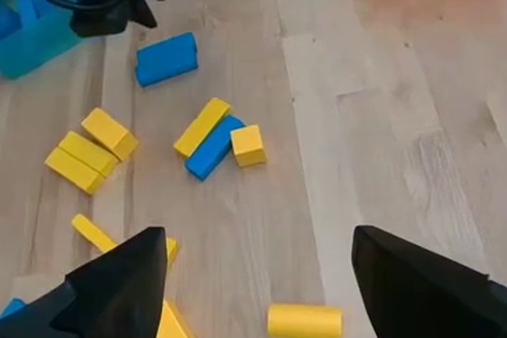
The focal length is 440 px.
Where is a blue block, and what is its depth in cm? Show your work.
Pixel: (214, 148)
Edge pixels: (193, 174), (238, 119)
Size in pixels = √((238 - 193)² + (174 - 119)²) = 71 px
Real size ≈ 7.9 cm
Depth = focal length · real size / size in pixels = 440 · 7.9 / 71 = 49.0 cm
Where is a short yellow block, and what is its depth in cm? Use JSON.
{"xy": [73, 169], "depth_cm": 50.0}
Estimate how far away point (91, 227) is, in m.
0.45
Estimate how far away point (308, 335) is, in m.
0.36
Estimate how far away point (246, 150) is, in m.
0.44
